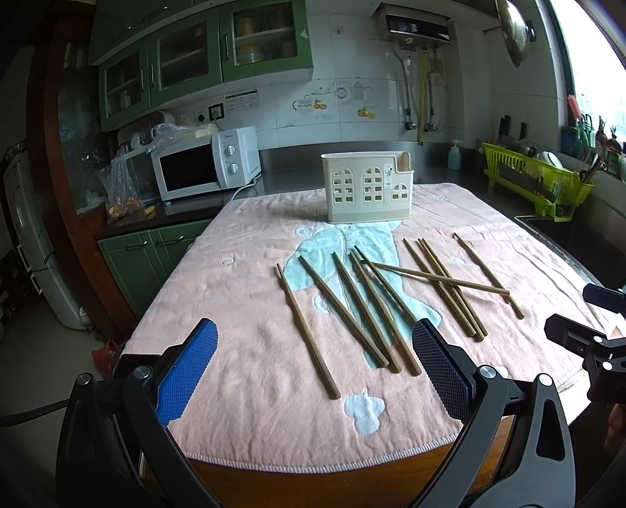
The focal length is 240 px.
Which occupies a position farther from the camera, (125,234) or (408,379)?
(125,234)

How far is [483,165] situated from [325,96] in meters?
0.870

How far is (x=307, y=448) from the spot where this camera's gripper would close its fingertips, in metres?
0.128

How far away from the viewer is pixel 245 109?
3.483 ft

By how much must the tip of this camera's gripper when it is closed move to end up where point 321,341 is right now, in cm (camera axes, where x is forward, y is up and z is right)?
(12.4, -6.4, 0.7)

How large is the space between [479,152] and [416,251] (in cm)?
102.6

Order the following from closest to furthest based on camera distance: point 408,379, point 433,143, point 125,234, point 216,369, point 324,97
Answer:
point 408,379, point 216,369, point 125,234, point 324,97, point 433,143

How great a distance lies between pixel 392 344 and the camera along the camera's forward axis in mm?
242

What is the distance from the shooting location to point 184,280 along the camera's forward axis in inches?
14.66

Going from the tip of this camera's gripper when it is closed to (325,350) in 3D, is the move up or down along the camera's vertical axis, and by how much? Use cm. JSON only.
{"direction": "down", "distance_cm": 7.0}

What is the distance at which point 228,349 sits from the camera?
248 mm

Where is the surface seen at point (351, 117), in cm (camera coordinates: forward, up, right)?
(111.5, 70.5, 18.9)

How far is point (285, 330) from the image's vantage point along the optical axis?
0.270 m

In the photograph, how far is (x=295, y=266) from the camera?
15.20 inches

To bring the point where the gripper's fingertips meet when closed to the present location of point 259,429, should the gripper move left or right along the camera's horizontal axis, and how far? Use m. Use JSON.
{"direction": "left", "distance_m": 0.049}

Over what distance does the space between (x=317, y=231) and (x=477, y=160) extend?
3.391 feet

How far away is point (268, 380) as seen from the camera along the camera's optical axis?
213 millimetres

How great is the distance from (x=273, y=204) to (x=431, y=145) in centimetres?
103.4

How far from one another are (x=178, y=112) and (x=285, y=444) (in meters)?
1.452

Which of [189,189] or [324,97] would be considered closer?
[189,189]

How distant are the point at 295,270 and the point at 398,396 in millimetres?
241

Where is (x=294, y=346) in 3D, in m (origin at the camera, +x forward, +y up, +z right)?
(0.250, -0.103, -0.023)

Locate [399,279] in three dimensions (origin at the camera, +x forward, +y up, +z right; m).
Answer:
(0.335, -0.039, 0.122)

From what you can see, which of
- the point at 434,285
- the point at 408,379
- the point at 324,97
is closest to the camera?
the point at 408,379

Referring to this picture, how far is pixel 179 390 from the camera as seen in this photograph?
2.64 inches

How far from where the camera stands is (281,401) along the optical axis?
0.630 feet
